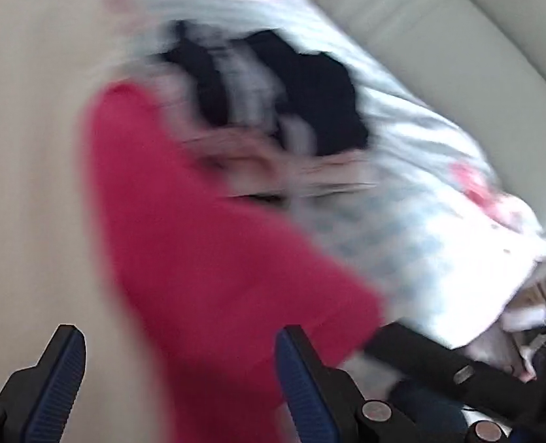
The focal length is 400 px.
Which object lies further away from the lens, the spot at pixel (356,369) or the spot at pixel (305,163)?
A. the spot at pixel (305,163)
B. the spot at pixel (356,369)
A. the spot at pixel (305,163)
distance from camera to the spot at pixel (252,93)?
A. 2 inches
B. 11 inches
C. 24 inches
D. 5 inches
B. 11 inches
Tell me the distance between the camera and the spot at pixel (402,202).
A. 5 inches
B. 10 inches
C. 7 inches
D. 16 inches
D. 16 inches
